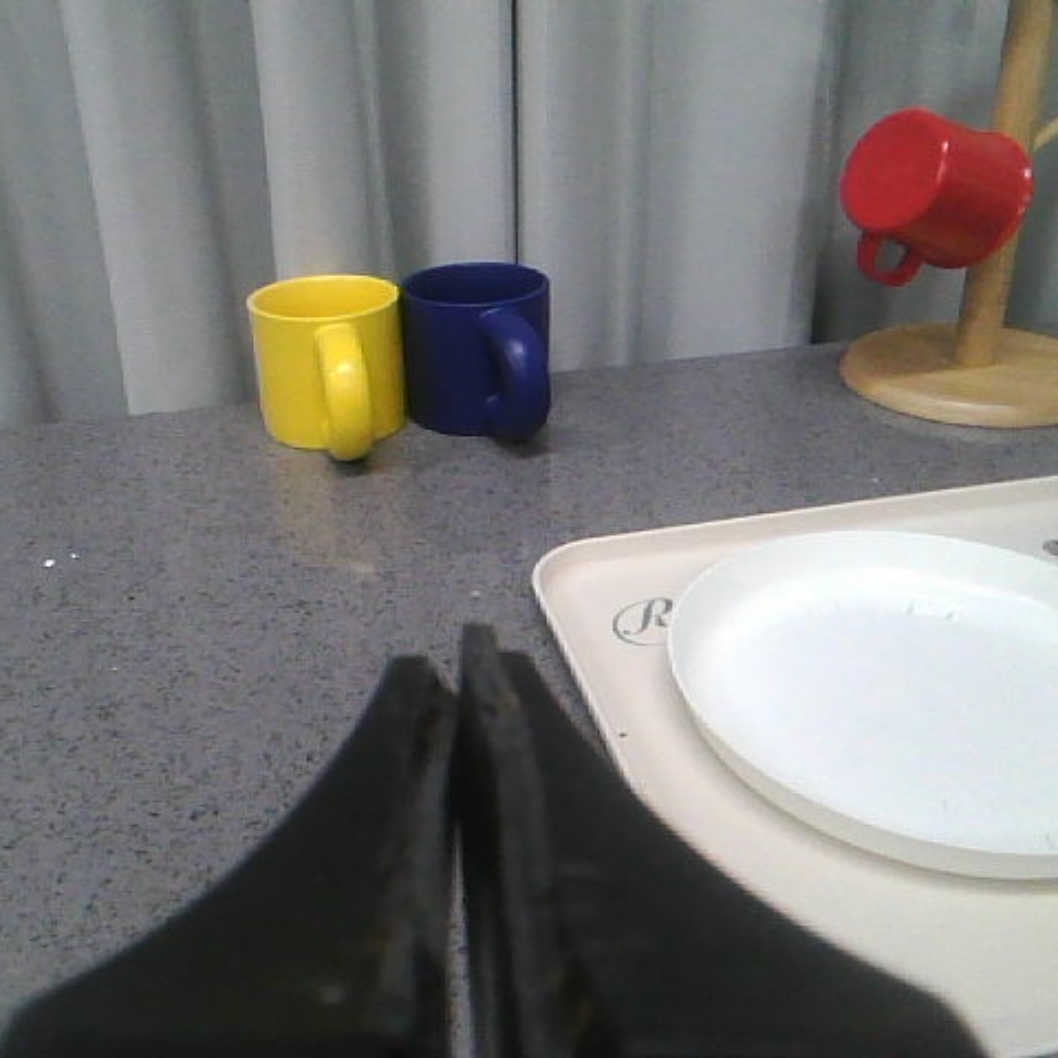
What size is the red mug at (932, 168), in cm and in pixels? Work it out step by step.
True span ≈ 8.9 cm
Opposite edges: (918, 109), (957, 267)
Span in the image = √((957 − 918)² + (267 − 109)²) = 163 px
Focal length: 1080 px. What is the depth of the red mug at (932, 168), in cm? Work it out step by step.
Distance from the camera = focal length × true span ÷ span in the image = 1080 × 8.9 ÷ 163 = 59.0 cm
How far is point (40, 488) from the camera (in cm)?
60.2
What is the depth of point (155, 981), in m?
0.059
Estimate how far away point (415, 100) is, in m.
0.657
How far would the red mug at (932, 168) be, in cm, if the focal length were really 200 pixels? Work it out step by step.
Distance from the camera = focal length × true span ÷ span in the image = 200 × 8.9 ÷ 163 = 10.9 cm
